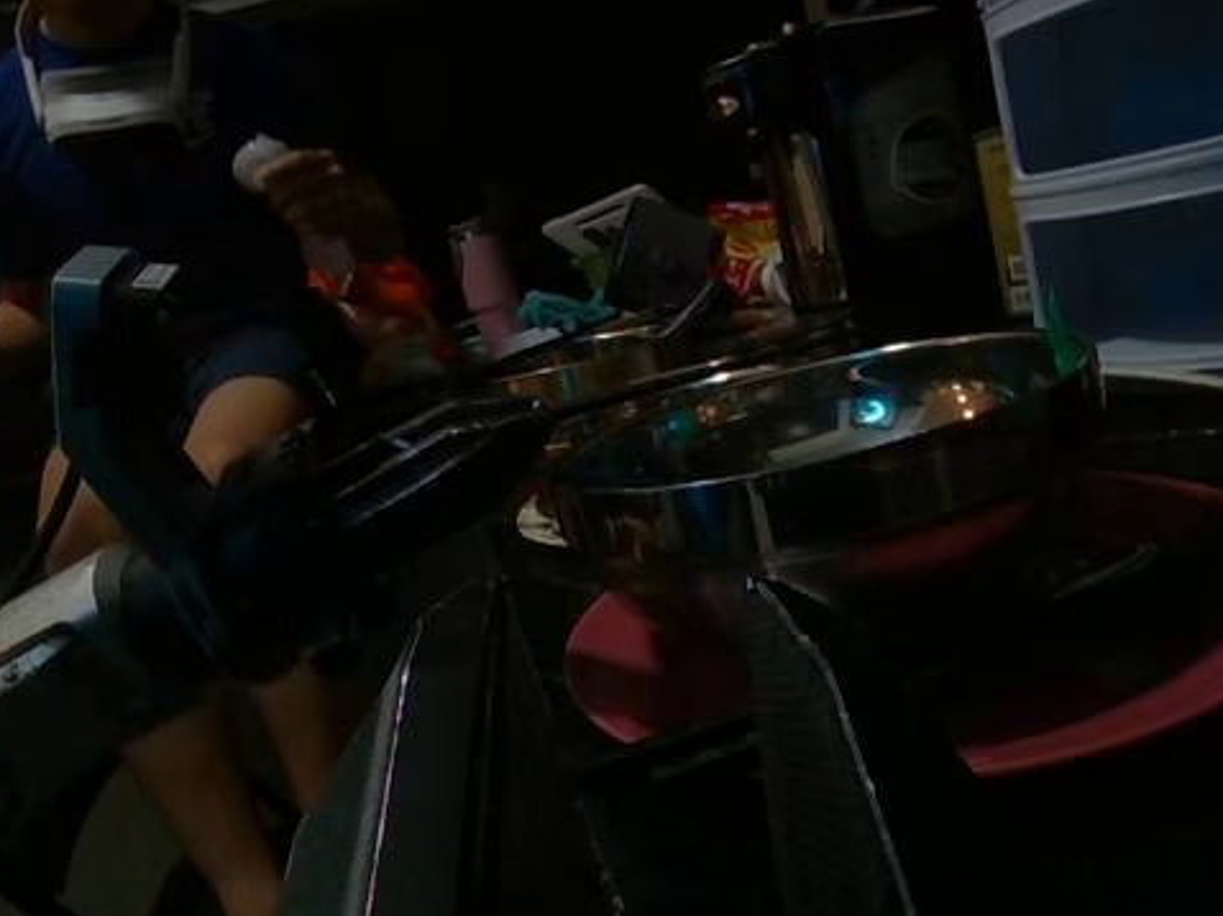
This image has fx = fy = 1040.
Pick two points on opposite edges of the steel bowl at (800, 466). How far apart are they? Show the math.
True size ~ 15.3 cm
Edges: (555, 512), (1101, 411)
Size in the image = sqrt((1101 - 555)**2 + (512 - 411)**2) = 555 px
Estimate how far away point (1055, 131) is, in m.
0.57
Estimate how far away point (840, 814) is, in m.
0.08
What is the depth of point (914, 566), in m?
0.26
